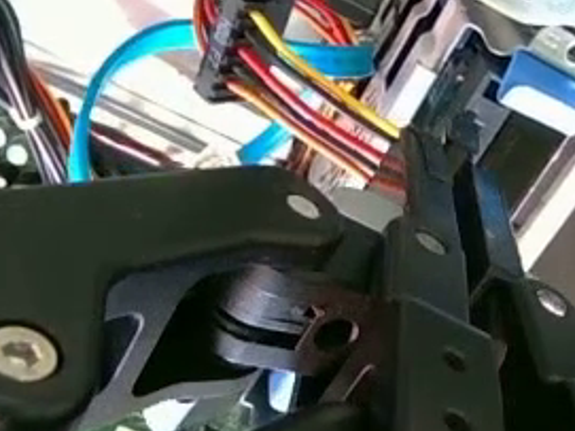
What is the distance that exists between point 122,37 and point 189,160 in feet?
0.175

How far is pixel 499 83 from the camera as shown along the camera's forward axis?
6.44 inches

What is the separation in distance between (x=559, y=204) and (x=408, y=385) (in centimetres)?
10.4

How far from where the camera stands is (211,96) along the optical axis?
0.172 metres

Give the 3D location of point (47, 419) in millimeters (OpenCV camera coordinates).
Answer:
(-19, 17, 70)

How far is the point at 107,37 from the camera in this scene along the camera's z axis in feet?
1.069

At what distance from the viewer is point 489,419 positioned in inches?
3.27

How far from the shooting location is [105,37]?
0.326 m

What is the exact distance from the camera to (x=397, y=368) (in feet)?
0.280

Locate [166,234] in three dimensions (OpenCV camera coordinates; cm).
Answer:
(-1.3, 0.2, 9.5)

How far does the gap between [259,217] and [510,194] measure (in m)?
0.087

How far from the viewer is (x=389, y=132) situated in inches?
6.41

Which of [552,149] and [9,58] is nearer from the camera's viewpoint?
[552,149]

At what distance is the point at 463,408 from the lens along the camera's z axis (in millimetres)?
83

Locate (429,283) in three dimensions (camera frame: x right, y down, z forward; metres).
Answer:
(0.019, 0.009, 0.108)

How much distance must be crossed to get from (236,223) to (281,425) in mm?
28

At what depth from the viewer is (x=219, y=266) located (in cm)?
10.0

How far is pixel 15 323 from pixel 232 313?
0.123 feet

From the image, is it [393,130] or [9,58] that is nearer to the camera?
[393,130]
